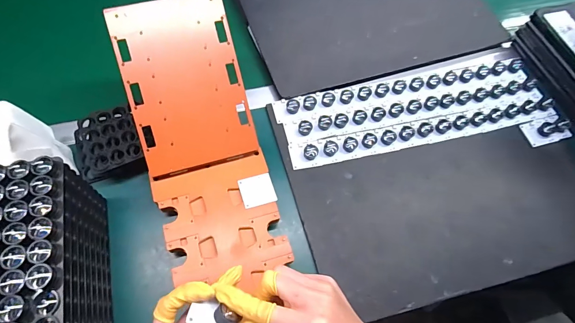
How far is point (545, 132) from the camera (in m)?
0.55
